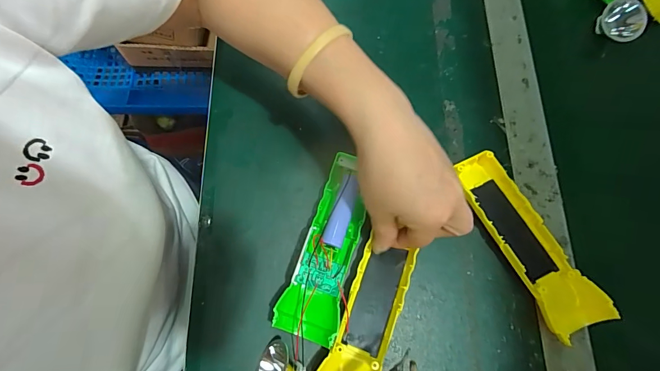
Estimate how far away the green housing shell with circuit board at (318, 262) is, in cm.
31.4
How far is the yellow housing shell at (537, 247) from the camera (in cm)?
31.6
